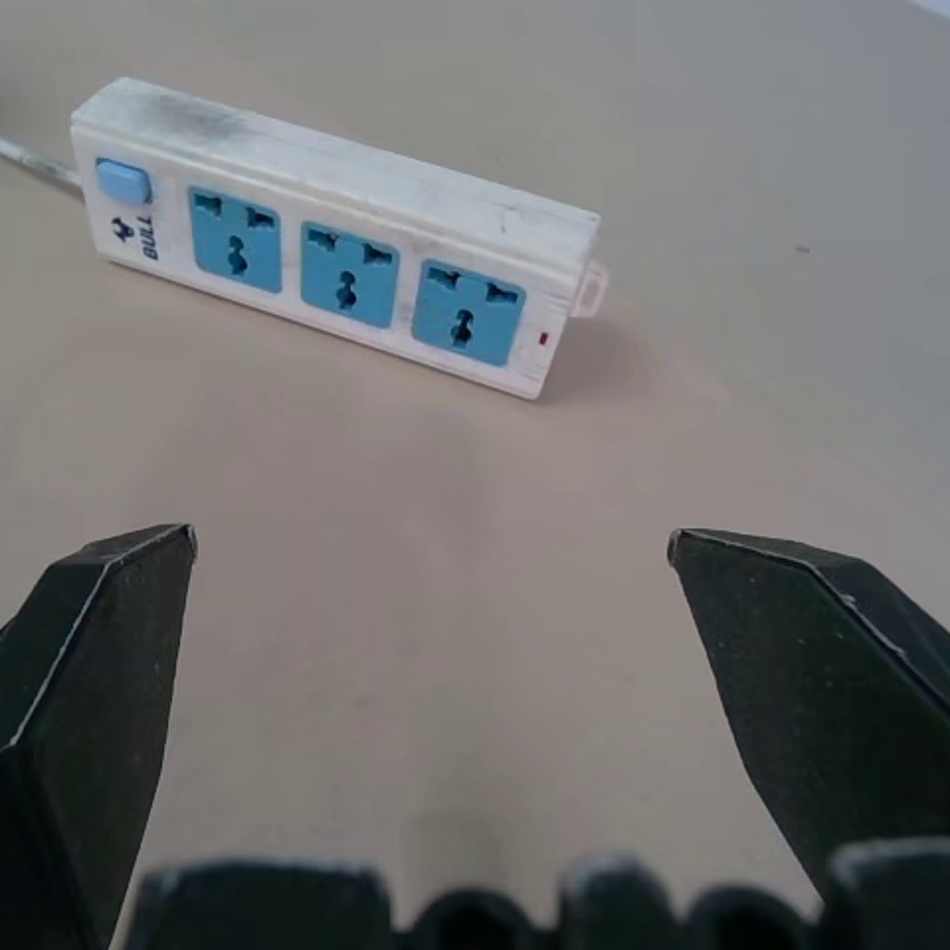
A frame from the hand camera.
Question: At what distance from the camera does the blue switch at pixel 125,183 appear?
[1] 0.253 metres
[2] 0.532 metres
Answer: [1]

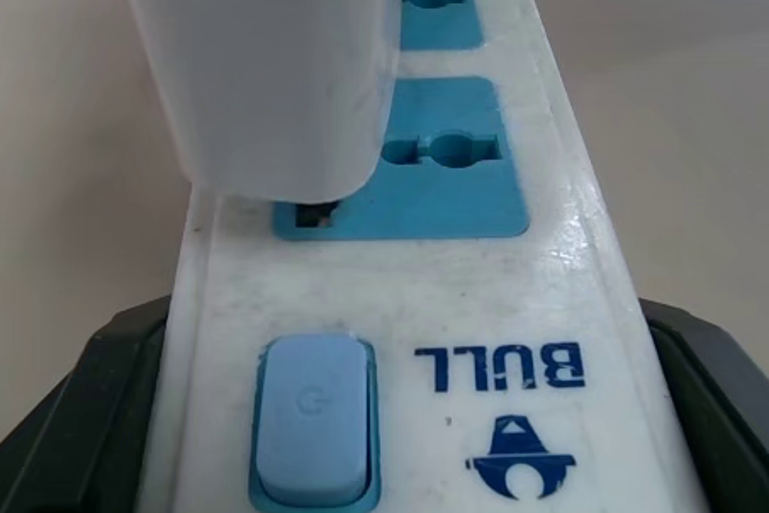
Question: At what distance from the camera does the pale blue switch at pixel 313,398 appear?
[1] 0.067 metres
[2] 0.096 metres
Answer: [1]

